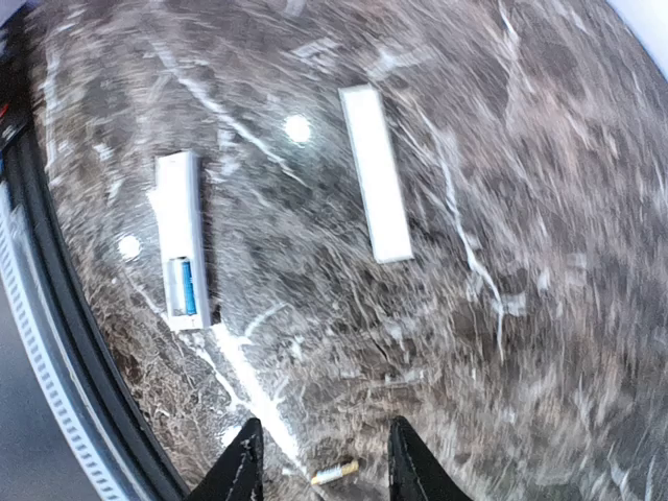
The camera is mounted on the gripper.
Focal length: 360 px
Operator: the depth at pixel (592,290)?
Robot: roughly 26.2 cm
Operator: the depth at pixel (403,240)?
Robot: roughly 27.7 cm
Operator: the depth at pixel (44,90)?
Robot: roughly 32.8 cm
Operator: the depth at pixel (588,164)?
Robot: roughly 26.9 cm
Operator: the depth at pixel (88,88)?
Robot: roughly 31.9 cm
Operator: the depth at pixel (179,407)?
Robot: roughly 28.4 cm
